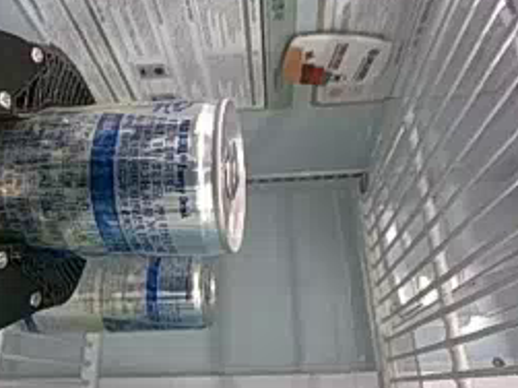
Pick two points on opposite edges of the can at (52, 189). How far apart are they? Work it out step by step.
Physical size ≈ 4.6 cm
Edges: (52, 110), (52, 246)
Size in pixels = 246 - 110 = 136 px
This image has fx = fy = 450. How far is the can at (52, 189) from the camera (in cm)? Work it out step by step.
Distance from the camera = focal length * physical size / size in pixels = 450 * 4.6 / 136 = 15.2 cm
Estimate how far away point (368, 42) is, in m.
0.29
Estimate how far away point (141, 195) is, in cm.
14.2
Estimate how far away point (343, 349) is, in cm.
43.3
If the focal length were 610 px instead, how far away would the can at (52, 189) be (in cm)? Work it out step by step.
Distance from the camera = focal length * physical size / size in pixels = 610 * 4.6 / 136 = 20.6 cm
